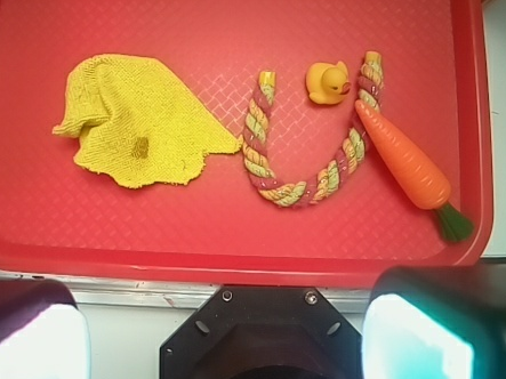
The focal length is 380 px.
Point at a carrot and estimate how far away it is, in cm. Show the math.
Position in the image: (415, 171)
Edge pixels: (355, 108), (469, 234)
Size in the image = √((469 - 355)² + (234 - 108)²) = 170 px
True size ≈ 12.7 cm
Depth = focal length · true size / size in the image = 380 · 12.7 / 170 = 28.4 cm
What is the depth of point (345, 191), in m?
0.292
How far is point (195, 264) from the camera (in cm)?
27.9
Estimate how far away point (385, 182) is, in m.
0.292
